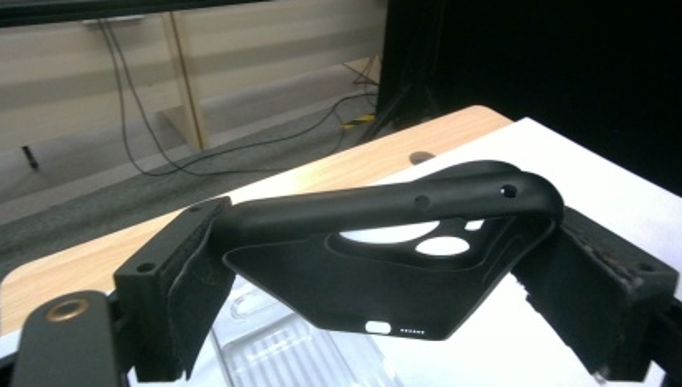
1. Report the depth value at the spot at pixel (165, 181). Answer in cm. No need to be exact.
149 cm
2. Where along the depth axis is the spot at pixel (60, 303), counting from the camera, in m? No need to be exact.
0.06 m
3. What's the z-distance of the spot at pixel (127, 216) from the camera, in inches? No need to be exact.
53 in
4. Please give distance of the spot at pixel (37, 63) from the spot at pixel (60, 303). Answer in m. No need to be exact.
1.39 m
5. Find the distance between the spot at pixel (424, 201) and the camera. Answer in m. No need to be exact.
0.08 m
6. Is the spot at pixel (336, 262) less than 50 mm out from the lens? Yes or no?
no
